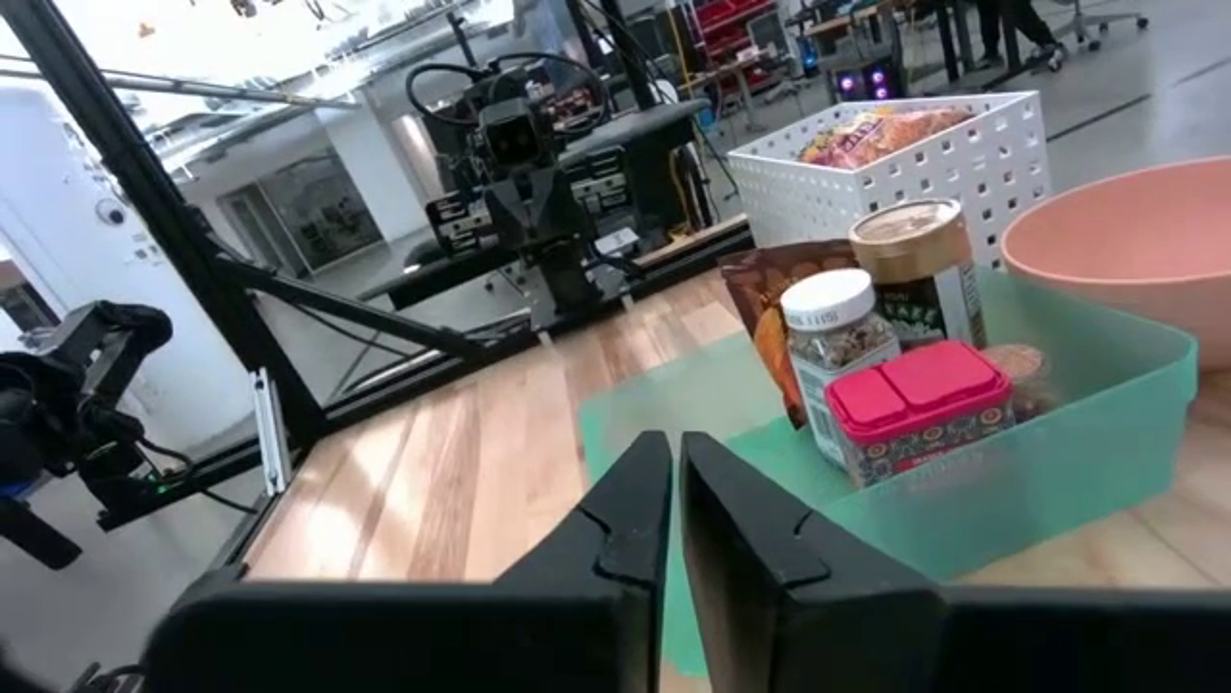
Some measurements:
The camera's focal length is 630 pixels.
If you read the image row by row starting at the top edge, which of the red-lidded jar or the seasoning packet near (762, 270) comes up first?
the seasoning packet
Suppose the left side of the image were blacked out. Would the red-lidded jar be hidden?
no
